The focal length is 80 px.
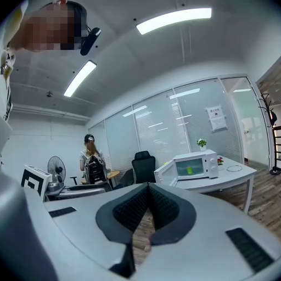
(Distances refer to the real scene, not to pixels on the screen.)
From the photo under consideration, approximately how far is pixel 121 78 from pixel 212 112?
2.831 metres

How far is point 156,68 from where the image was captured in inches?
73.59

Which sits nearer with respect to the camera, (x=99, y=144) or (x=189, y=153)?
(x=189, y=153)

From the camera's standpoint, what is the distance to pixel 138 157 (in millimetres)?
1879

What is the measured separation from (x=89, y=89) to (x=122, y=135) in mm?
2271

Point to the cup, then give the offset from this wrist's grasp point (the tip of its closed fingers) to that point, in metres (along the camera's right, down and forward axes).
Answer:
[190,171], offset (0.556, 0.297, 0.694)

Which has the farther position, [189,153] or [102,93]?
[102,93]

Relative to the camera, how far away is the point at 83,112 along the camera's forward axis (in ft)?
10.870

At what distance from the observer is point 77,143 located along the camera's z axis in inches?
116.33

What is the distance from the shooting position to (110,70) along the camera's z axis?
7.020ft

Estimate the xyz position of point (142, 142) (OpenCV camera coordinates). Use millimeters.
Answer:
(47, 62, 2051)

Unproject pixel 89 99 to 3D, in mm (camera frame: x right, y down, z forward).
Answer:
(-2222, -1760, 3119)

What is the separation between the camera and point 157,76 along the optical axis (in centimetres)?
185.8

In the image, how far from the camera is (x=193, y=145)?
1.500 meters

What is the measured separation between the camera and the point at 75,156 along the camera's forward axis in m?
2.791

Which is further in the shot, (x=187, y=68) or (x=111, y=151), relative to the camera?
(x=111, y=151)

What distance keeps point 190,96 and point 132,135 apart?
66.67 inches

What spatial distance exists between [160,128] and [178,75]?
1452 millimetres
